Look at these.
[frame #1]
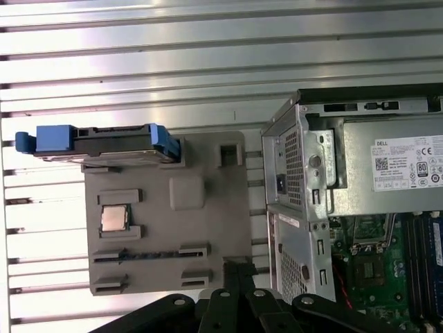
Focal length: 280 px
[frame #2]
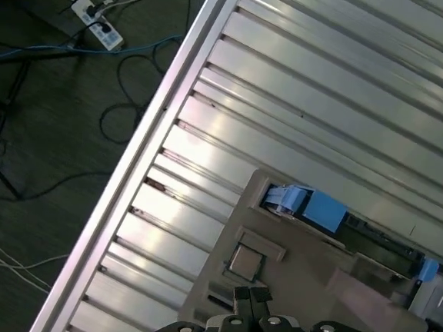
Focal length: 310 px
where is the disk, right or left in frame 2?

right

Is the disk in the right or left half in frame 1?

left

